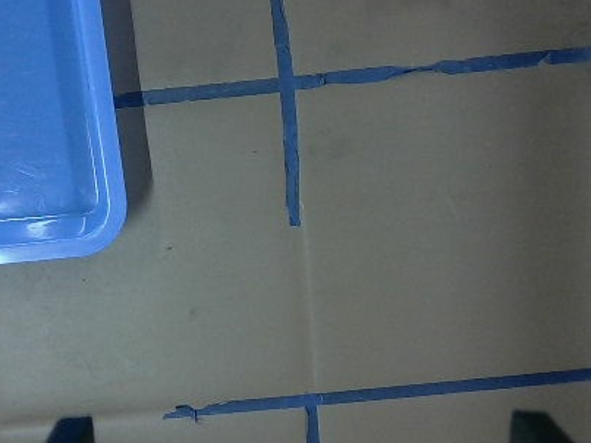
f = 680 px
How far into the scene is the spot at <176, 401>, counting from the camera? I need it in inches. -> 20.6 inches
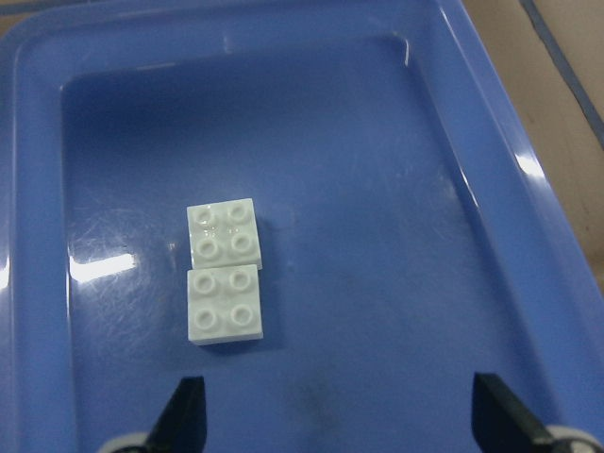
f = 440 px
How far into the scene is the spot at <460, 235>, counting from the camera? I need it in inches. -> 9.3 inches
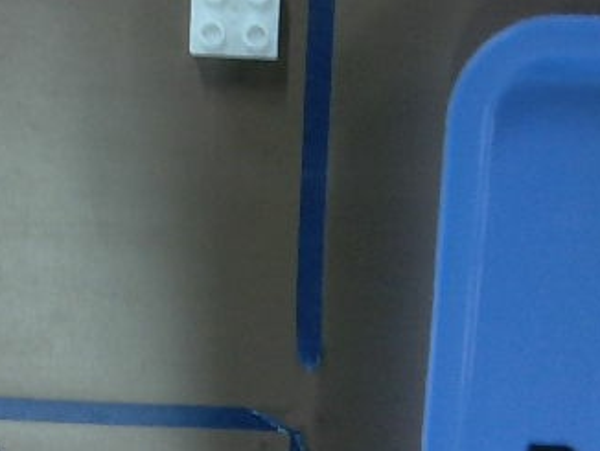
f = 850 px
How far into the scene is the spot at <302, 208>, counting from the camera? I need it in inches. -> 13.3 inches
